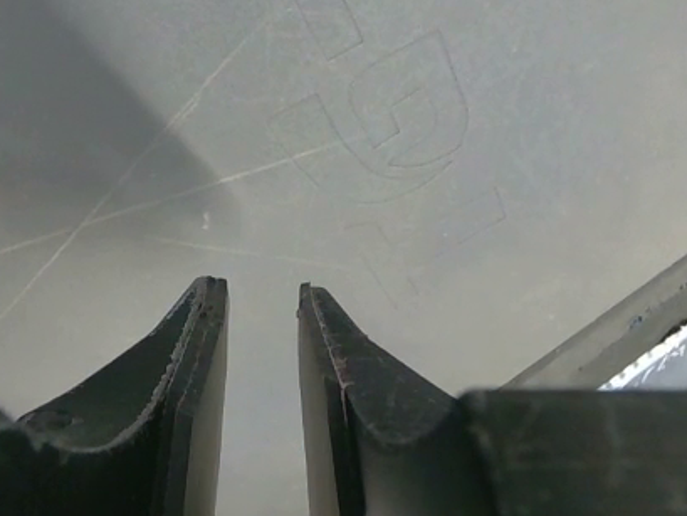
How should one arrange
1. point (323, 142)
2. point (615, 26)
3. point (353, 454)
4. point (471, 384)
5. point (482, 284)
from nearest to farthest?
1. point (353, 454)
2. point (323, 142)
3. point (615, 26)
4. point (482, 284)
5. point (471, 384)

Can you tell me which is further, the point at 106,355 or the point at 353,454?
the point at 106,355

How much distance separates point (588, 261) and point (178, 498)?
22.5 cm

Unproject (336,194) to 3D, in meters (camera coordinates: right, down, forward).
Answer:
(-0.002, -0.018, 0.184)

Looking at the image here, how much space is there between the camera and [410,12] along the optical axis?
0.159 metres

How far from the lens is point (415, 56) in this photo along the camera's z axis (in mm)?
168

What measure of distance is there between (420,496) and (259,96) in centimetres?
12.1

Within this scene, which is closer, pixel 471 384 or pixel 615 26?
pixel 615 26

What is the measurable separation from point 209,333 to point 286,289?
0.091m

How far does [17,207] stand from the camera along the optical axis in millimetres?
142

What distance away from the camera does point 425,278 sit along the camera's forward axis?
22.7 centimetres

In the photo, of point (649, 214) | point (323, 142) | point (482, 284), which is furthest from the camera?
point (649, 214)

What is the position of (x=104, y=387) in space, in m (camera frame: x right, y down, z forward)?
(-0.031, 0.017, 0.084)

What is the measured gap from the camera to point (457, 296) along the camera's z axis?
0.242m

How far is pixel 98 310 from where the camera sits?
0.171 metres

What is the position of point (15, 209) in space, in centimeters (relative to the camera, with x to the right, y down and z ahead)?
(-7.4, -1.1, 14.2)

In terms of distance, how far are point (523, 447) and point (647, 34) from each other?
20.1 centimetres

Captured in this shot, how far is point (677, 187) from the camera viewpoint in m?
0.263

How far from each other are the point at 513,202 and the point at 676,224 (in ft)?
0.318

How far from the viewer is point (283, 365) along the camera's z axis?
0.725 ft

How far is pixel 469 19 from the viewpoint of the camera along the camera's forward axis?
0.168 metres

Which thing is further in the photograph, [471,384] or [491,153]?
[471,384]

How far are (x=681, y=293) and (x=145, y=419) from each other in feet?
1.351
